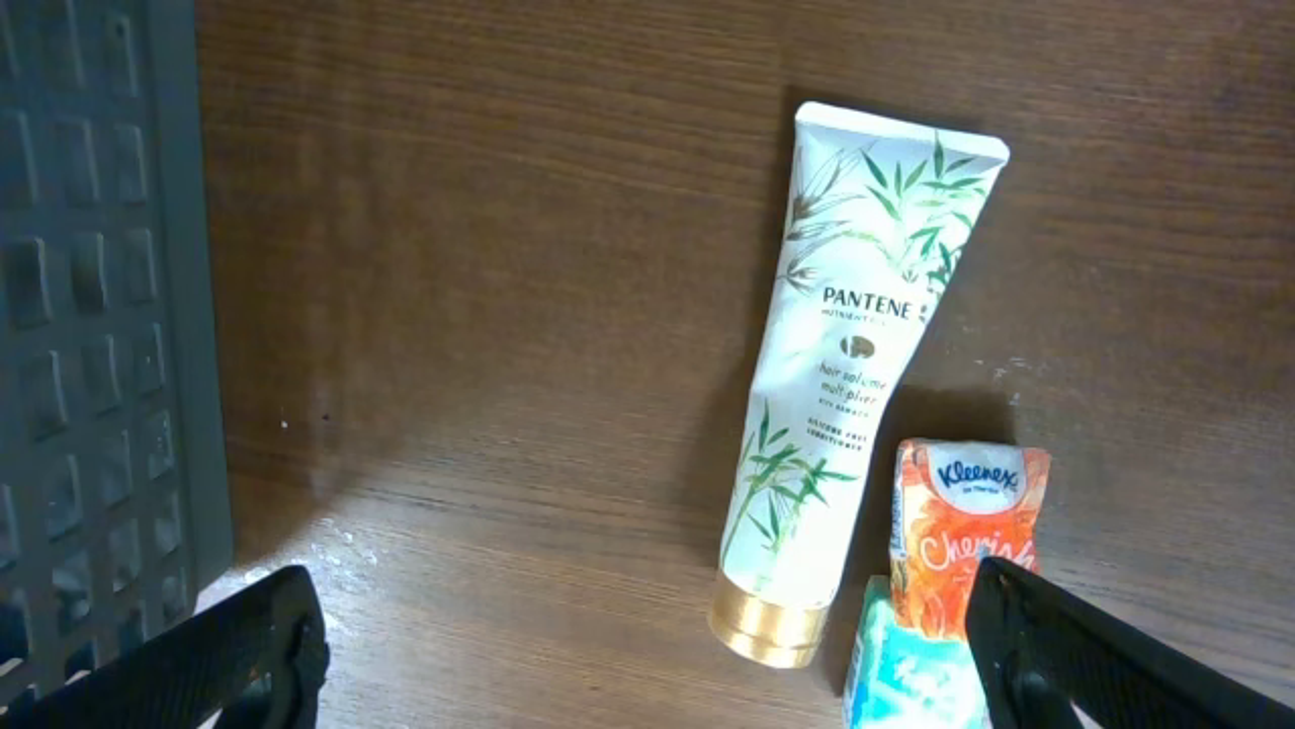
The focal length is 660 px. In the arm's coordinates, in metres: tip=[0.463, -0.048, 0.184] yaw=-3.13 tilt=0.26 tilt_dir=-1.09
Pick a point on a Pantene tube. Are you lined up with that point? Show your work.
Pantene tube: pixel (893, 179)
Spot straight below the gripper: (701, 347)
Gap right in the image ~ 0.068 m
Gap up in the image ~ 0.068 m
Image right, in the arm's axes = (cos(yaw), sin(yaw)) = (cos(-3.13), sin(-3.13)) = (-1.000, -0.012)
Image up, in the arm's axes = (-sin(yaw), cos(yaw)) = (0.012, -1.000)
Move = gap right * image right + gap up * image up = 0.068 * (-1.000, -0.012) + 0.068 * (0.012, -1.000) = (-0.067, -0.069) m
Target = tip + move = (0.463, -0.048) + (-0.067, -0.069) = (0.396, -0.117) m
Length of the move = sqrt((-0.067)**2 + (-0.069)**2) = 0.096 m
Lined up (within 0.02 m)? 0.096 >= 0.02, so no
